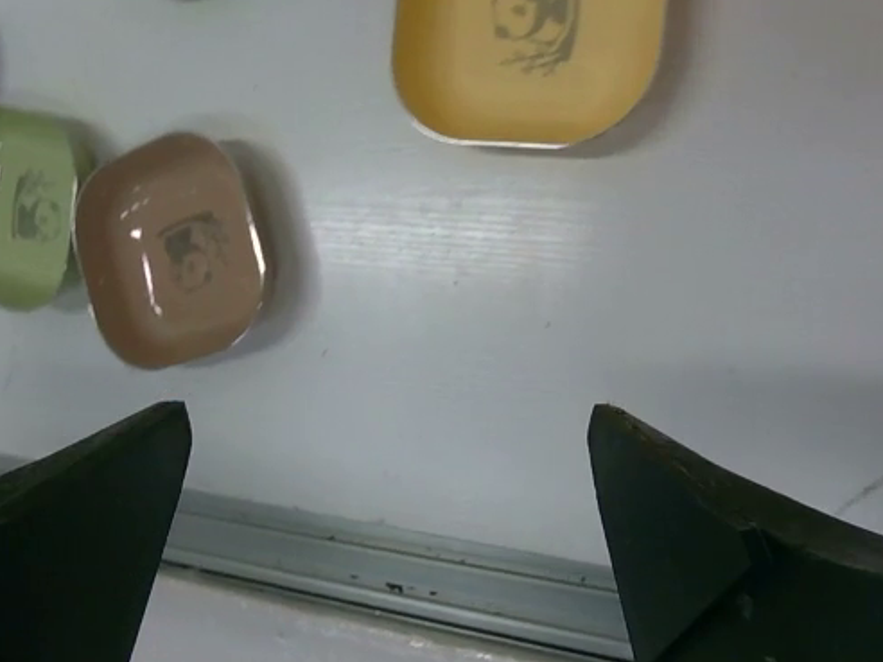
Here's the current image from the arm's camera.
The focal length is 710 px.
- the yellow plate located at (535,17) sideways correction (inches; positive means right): 2.8
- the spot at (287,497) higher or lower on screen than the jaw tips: lower
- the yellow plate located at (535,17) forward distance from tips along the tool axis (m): 0.303
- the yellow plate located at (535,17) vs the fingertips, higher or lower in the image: higher
